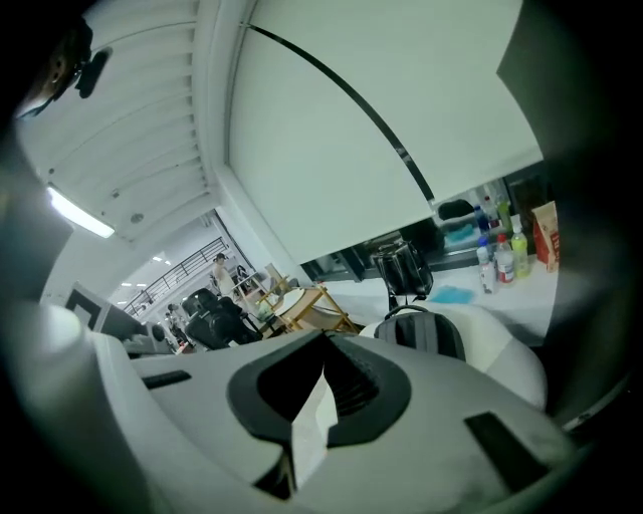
[request] Is the camera more than 4 meters away from the spot at pixel 223,205?
[reply] No
[request] What's the length of the vector from the spot at pixel 397,160 to the spot at pixel 263,288?
[reply] 2.91 meters
[request] So how far is the spot at pixel 298,178 from the spot at pixel 210,193?
[reply] 2.52 meters
[request] For this image, determine the depth of the spot at pixel 298,178.
[reply] 1.00 meters
[request] Could you estimate how far the spot at pixel 210,193 is from the camera?
[reply] 2.41 meters
[request] Let me know the depth of the spot at pixel 263,288.
[reply] 2.81 meters
[request] Is it the case that the spot at pixel 232,291 is closer to the camera than the spot at pixel 397,160?
[reply] No
[request] What distance is the spot at pixel 198,243 from the camera at?
[reply] 5.32 meters
